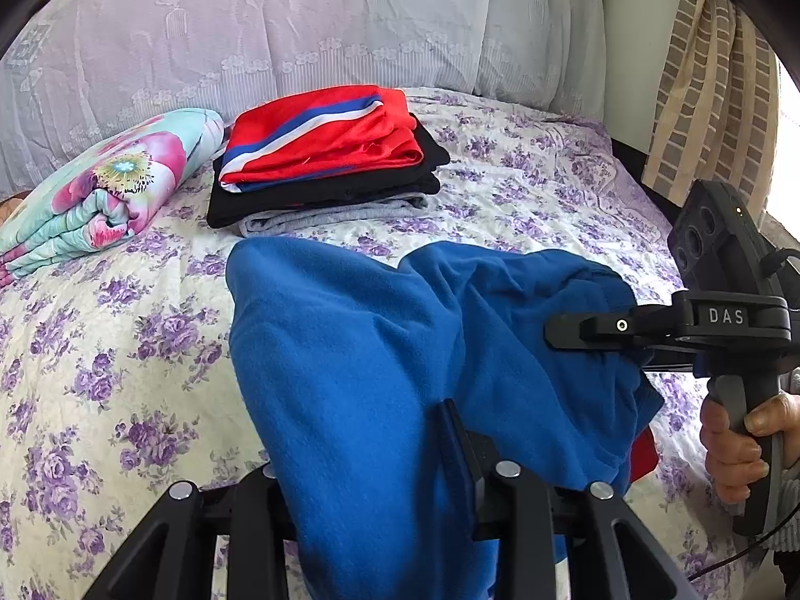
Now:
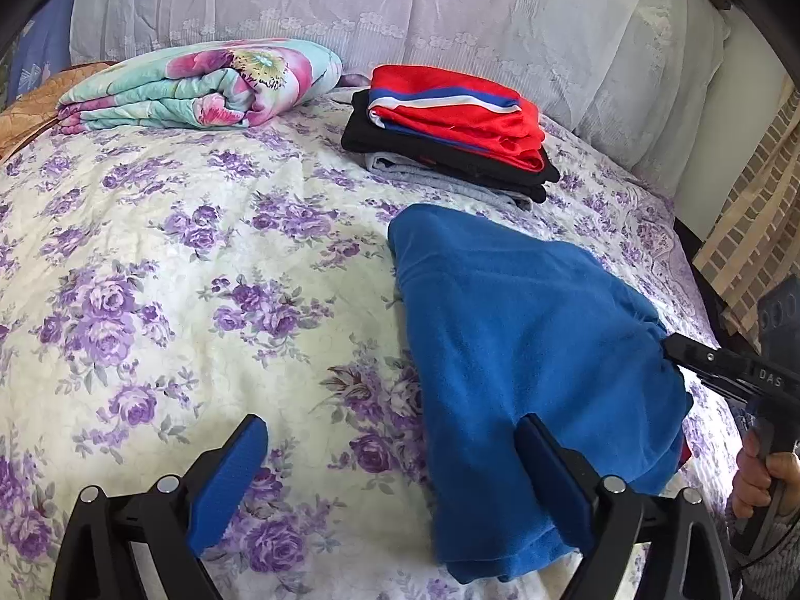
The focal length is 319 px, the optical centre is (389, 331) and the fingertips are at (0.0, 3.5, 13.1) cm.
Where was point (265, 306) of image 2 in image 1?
[152, 439]
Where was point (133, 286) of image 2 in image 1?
[66, 452]
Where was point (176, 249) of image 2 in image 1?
[86, 407]
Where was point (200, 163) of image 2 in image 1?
[92, 305]
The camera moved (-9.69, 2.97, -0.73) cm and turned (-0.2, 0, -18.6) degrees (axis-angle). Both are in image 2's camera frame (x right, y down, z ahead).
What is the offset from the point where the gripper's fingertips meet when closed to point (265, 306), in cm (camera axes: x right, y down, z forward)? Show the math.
Same point in image 1: (152, 439)
Lens distortion: too large to triangulate
Depth ≈ 15.5 cm
Right of the camera ≈ -6.4 cm
Down from the camera ≈ -1.3 cm
Offset = (right, down, depth) − fingertips = (-6.4, -1.3, 15.5) − (0.0, 3.5, 13.1) = (-6.4, -4.8, 2.4) cm
Would closing now pinch that exact spot? no
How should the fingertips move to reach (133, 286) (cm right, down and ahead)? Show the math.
Same point in image 1: (66, 452)
Lens distortion: too large to triangulate
Depth ≈ 11.9 cm
Right of the camera ≈ -12.7 cm
Down from the camera ≈ -2.2 cm
Offset = (right, down, depth) − fingertips = (-12.7, -2.2, 11.9) − (0.0, 3.5, 13.1) = (-12.7, -5.7, -1.2) cm
Would closing now pinch that exact spot? no
